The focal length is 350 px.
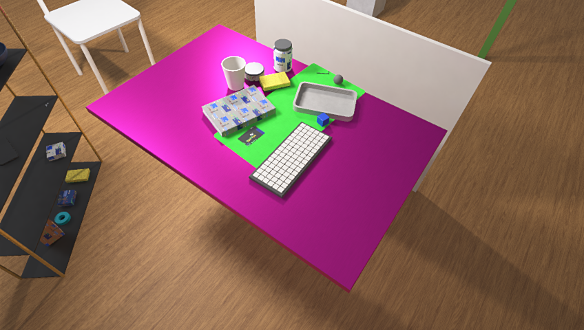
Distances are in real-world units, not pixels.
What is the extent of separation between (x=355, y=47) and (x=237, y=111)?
69.4 centimetres

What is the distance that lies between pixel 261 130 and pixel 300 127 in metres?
0.14

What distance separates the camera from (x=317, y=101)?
1329mm

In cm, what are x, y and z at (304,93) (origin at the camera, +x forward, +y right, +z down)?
(135.5, 5.0, -28.1)

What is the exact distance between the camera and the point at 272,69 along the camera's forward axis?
4.731ft

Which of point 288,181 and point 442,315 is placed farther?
point 442,315

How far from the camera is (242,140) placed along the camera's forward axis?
3.936ft

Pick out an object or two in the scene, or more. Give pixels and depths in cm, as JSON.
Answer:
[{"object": "tray", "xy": [325, 101], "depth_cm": 133.0}, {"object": "sponge", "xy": [274, 82], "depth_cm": 135.5}, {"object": "book", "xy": [238, 110], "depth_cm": 125.3}, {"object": "keyboard", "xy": [290, 159], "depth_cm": 113.5}]

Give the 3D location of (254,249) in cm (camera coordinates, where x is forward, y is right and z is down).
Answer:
(175.2, -18.9, 42.9)

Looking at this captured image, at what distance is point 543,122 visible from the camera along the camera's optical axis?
2377mm

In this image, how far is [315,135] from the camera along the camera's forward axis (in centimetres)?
120.3

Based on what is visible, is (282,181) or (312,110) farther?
(312,110)

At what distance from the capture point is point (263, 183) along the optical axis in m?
1.08

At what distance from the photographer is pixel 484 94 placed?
2535 millimetres

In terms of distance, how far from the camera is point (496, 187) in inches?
80.16

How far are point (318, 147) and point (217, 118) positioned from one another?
0.37 metres

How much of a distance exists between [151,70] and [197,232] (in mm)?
836

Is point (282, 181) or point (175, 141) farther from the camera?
point (175, 141)
